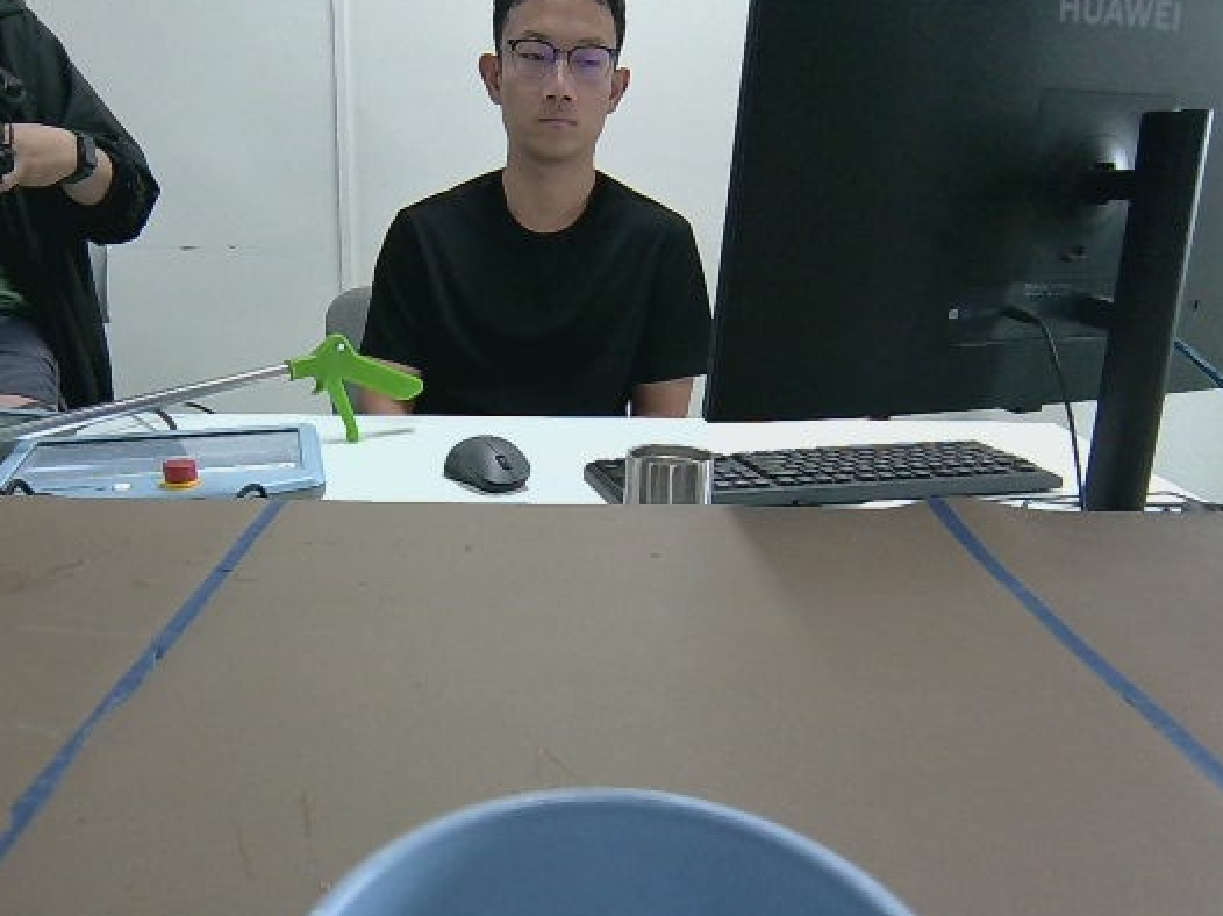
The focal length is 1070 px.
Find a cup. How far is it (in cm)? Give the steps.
Pixel: (666, 473)
Endpoints: (626, 474), (712, 474)
Apparent size = 712 - 626 = 86 px
Actual size ≈ 5.5 cm
Depth = focal length * actual size / apparent size = 1070 * 5.5 / 86 = 68.4 cm
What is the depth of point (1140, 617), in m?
0.500
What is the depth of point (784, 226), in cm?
68.4
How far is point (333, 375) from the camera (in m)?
1.201
